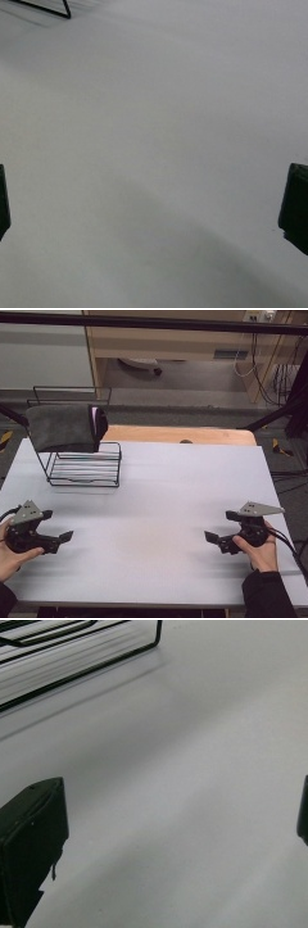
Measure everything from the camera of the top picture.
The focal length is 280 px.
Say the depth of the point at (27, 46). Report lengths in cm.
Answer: 29.1 centimetres.
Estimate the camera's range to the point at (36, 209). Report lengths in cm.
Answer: 16.1 centimetres.
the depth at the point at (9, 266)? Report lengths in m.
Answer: 0.140 metres.
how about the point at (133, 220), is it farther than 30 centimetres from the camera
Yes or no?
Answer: No.
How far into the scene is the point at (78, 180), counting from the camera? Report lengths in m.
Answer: 0.172 metres.
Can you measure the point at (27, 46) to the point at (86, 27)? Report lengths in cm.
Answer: 6.9 centimetres.
